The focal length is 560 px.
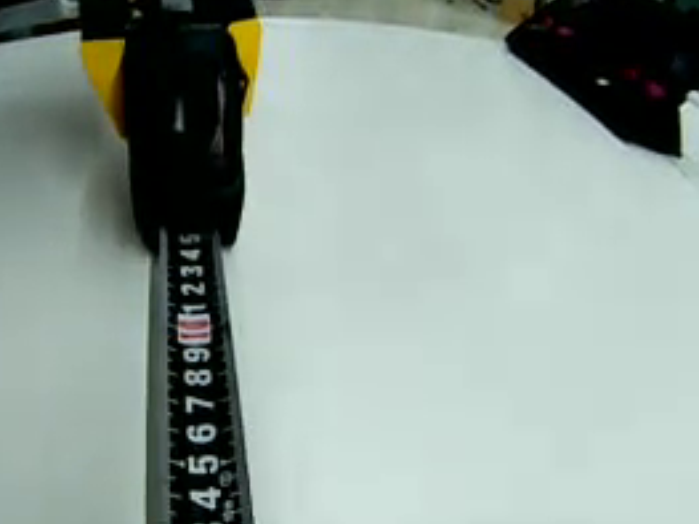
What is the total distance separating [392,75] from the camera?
0.422 meters

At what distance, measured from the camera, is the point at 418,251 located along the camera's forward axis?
0.245 meters

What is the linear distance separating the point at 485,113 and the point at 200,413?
320 millimetres

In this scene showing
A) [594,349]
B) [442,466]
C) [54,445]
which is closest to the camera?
[54,445]

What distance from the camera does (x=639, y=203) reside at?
33.3 centimetres

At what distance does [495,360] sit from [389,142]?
0.536 ft

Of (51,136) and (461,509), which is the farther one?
(51,136)

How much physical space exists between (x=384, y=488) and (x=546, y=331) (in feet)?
0.341

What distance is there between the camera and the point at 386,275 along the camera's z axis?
228mm

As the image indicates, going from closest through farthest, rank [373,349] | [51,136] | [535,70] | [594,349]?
[373,349] < [594,349] < [51,136] < [535,70]

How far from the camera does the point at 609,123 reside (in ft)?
1.403

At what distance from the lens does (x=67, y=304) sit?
0.618 ft

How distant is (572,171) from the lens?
345 mm

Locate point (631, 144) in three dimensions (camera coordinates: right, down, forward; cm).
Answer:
(23.4, -10.0, 41.5)

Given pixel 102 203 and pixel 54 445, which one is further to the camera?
pixel 102 203

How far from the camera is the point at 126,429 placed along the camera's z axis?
0.152 meters

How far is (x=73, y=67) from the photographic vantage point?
1.269 feet

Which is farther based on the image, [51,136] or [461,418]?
[51,136]

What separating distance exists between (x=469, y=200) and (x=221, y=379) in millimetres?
175

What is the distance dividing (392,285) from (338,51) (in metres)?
0.297

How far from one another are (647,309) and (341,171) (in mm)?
168

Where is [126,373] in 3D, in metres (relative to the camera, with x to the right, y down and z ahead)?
(-0.072, 0.036, 0.169)

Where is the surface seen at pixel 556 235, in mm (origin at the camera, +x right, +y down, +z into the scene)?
(108, -16, 278)
